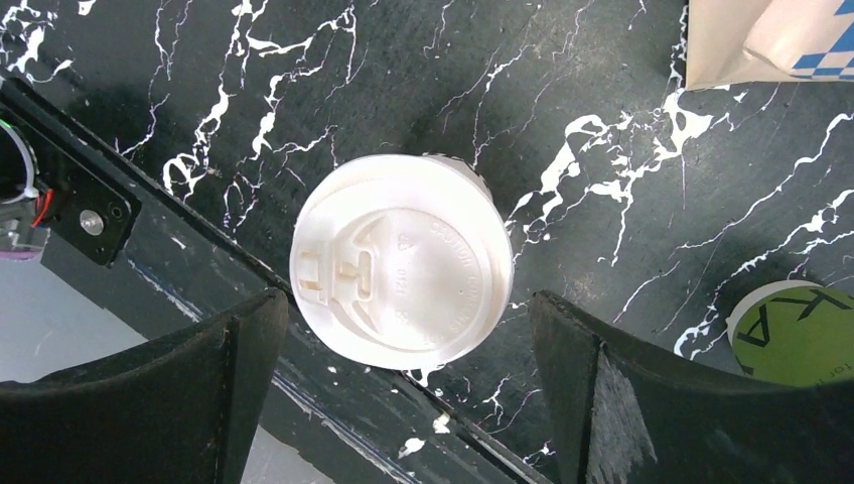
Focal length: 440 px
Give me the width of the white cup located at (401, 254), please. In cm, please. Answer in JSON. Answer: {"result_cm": 8.4}
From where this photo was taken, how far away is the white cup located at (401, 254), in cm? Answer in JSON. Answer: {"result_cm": 16.1}
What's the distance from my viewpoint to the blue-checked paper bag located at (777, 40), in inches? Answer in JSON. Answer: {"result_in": 5.6}
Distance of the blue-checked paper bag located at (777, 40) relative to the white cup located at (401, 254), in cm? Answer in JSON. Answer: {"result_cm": 14.6}
